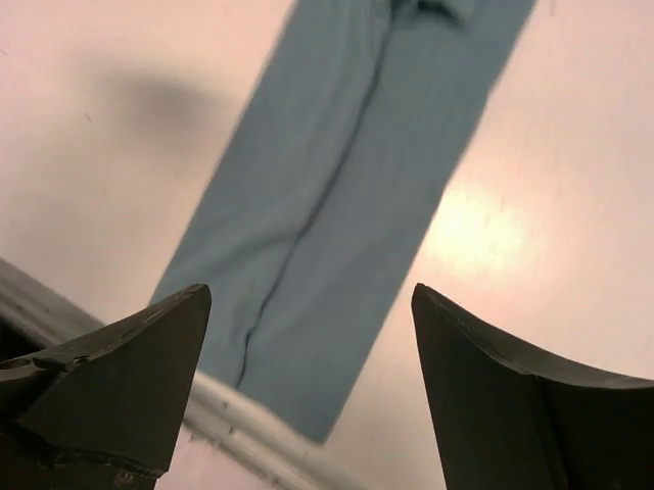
More than 15 cm between the camera and the spot at column 526, row 377? Yes or no?
=> No.
Is it more than 21 cm from the camera to the spot at column 279, row 377? Yes or no?
=> Yes.
is the spot at column 22, row 282 nearer to camera compared to the spot at column 302, row 289
Yes or no?
=> No.
How far away from the viewer does the spot at column 387, row 407 sit?
=> The spot at column 387, row 407 has a depth from the camera of 36.0 cm.
How far back from the lens is the spot at column 295, row 89?
=> The depth at the spot at column 295, row 89 is 41.9 cm.
Say the depth of the spot at column 292, row 59.
=> The photo places the spot at column 292, row 59 at a depth of 42.7 cm.
